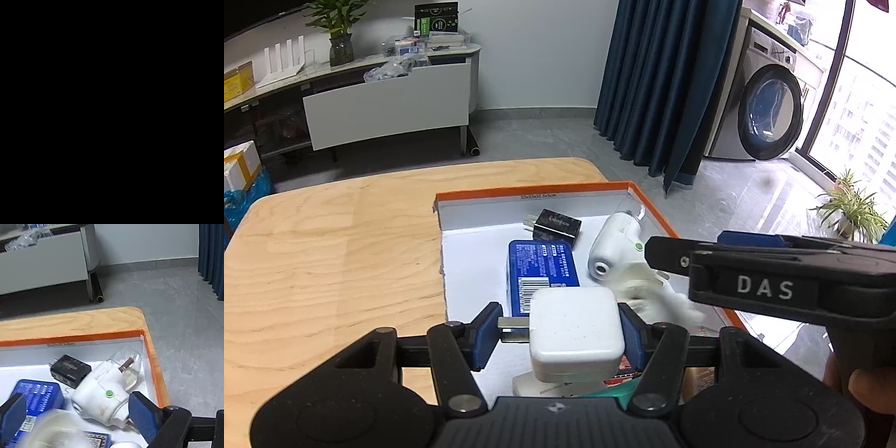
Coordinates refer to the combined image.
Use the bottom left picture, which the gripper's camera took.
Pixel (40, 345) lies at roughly 33.9 cm from the camera.
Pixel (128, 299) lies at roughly 133.6 cm from the camera.
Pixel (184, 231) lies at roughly 148.3 cm from the camera.
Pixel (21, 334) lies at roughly 43.8 cm from the camera.
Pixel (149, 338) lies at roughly 35.4 cm from the camera.
